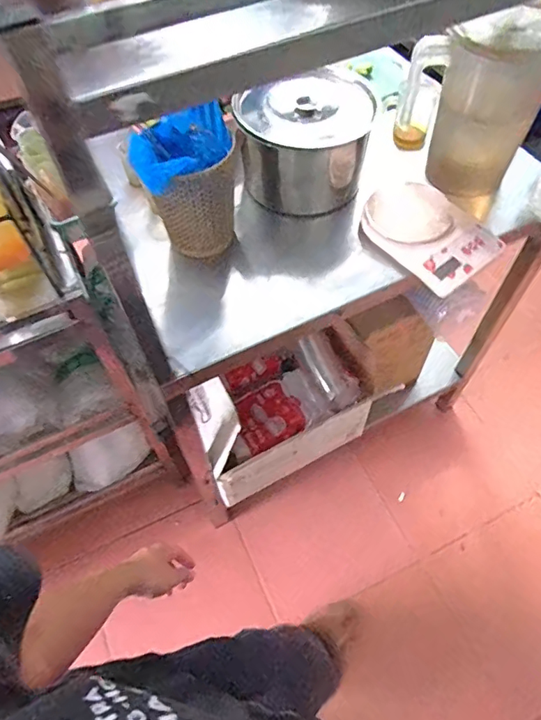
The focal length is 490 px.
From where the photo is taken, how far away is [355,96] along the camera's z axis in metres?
0.937

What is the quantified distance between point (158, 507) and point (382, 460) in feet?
2.122

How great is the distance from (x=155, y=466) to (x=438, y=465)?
0.809 metres

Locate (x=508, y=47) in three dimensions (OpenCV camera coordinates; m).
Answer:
(0.337, -0.443, 0.701)

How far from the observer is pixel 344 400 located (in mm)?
1016

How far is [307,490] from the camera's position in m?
1.410

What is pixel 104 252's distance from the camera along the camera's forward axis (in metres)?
0.875

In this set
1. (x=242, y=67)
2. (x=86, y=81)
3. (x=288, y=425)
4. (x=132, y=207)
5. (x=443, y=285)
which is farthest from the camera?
(x=288, y=425)

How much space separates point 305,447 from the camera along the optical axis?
3.531 ft

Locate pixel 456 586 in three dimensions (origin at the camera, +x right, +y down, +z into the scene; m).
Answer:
(0.475, 0.581, 1.266)

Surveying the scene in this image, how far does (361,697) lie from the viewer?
114.2 centimetres

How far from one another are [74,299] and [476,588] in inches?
46.93

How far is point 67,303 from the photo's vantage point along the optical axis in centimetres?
71.0

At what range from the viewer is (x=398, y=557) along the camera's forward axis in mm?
1295

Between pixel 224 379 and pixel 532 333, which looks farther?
pixel 532 333

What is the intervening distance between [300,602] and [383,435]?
1.717 ft

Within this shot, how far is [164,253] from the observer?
2.709 ft

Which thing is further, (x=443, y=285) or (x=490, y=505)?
(x=490, y=505)

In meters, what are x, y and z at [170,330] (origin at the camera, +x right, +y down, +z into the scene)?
(-0.170, -0.050, 0.839)

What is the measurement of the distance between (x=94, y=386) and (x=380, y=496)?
2.781ft

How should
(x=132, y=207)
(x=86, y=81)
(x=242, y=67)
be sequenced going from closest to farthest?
1. (x=86, y=81)
2. (x=242, y=67)
3. (x=132, y=207)

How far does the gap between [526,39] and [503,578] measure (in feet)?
3.964

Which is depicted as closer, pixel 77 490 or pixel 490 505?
pixel 77 490
